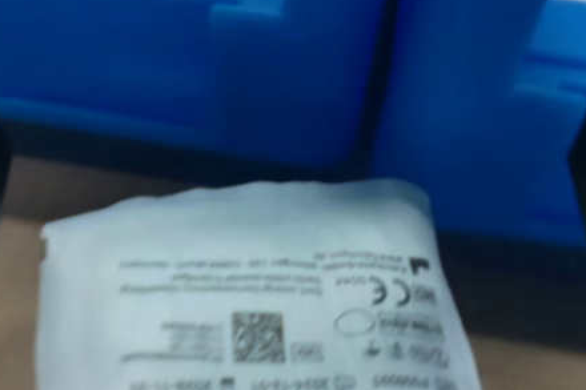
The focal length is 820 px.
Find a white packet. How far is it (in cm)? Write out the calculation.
Pixel: (260, 385)
Endpoints: (37, 373), (476, 373)
Span in the image = 476 - 37 = 439 px
Actual span ≈ 6.8 cm
Distance = focal length × actual span / span in the image = 820 × 6.8 / 439 = 12.7 cm
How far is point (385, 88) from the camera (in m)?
0.159
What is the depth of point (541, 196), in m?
0.156
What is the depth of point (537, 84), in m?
0.135
